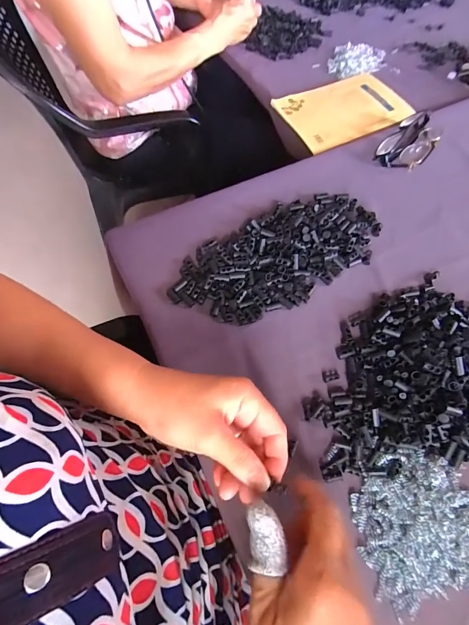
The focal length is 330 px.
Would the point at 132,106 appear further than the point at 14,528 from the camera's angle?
Yes

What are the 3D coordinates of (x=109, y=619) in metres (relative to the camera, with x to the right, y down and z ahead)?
(-0.063, 0.154, 0.164)

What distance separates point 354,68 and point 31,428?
786 millimetres

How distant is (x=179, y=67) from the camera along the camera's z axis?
21.89 inches

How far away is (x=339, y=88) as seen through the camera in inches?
23.55

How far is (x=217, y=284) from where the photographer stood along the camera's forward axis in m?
0.376

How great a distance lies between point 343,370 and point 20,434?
0.950 feet

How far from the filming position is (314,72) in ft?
2.106

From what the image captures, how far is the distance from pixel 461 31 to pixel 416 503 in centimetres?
100.2

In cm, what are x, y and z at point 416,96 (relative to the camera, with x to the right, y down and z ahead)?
(35.8, -42.3, 64.2)

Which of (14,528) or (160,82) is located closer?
(14,528)

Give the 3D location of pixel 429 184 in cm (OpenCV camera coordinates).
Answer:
(28.3, -18.6, 47.6)

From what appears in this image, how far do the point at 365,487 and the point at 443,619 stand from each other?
10.6 centimetres

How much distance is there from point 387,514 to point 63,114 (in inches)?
27.26

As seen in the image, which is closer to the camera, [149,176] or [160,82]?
[160,82]

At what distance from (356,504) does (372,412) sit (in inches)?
3.26

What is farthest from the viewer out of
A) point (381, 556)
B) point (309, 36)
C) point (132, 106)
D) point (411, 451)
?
point (309, 36)

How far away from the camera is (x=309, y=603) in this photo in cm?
18.3

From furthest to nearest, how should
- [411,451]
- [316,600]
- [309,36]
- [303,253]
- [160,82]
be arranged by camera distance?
[309,36] > [160,82] > [303,253] > [411,451] > [316,600]

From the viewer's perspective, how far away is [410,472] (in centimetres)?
30.3

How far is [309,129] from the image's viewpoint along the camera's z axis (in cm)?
54.3

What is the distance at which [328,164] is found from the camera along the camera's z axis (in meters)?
0.487

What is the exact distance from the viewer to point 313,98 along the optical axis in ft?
1.909
